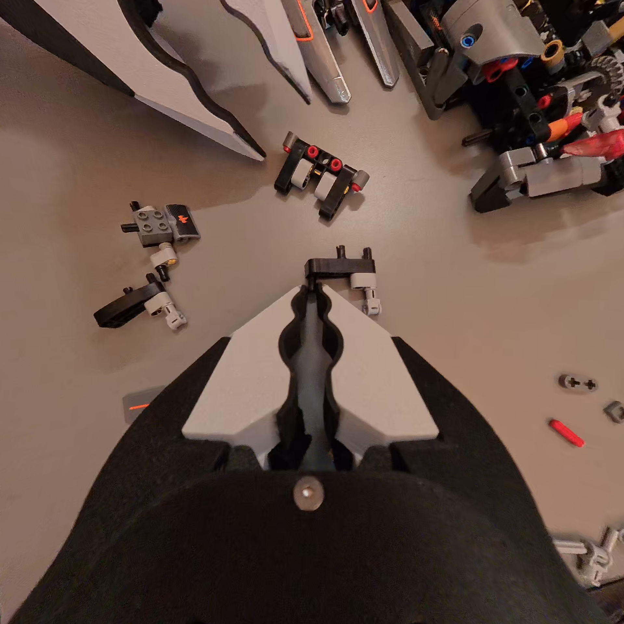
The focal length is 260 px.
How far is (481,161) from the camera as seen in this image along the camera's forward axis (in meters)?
0.157

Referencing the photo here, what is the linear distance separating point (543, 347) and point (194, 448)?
6.79 inches

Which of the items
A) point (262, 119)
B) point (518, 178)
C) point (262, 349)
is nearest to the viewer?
point (262, 349)

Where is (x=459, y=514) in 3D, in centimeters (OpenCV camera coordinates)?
(2.6, 3.6, 4.7)

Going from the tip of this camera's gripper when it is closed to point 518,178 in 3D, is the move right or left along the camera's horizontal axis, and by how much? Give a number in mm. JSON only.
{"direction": "right", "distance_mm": 96}

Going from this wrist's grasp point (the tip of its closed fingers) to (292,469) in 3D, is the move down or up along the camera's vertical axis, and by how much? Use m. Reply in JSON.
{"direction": "down", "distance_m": 0.102}

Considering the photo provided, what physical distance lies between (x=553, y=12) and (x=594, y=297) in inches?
5.77

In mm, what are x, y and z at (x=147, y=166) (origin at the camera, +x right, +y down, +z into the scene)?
(-112, -98, 177)

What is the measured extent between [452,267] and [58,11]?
0.675 ft

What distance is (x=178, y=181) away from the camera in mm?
174

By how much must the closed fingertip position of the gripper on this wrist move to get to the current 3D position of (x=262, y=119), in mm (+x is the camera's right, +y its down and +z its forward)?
(-34, -113, 22)

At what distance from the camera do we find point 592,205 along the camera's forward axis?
0.148 m

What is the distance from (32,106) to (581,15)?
1.110ft

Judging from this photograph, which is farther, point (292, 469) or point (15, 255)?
point (15, 255)

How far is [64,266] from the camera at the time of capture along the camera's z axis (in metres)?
0.173

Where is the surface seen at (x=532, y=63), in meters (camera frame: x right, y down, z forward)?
(0.112, -0.127, 0.134)

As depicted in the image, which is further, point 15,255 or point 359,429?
point 15,255

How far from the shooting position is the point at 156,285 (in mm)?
159

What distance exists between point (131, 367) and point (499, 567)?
0.184 meters

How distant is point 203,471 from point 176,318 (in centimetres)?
11.9

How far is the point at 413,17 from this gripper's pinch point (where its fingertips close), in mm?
173

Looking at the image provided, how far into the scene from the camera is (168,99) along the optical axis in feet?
0.407

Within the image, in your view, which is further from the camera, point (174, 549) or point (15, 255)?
point (15, 255)

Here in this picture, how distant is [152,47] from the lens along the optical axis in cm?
11.4

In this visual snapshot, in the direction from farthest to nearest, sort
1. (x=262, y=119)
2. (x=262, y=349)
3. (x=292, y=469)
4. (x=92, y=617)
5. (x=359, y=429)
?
(x=262, y=119)
(x=292, y=469)
(x=262, y=349)
(x=359, y=429)
(x=92, y=617)

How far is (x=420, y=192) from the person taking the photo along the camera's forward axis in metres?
0.158

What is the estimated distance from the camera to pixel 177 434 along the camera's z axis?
6.3 cm
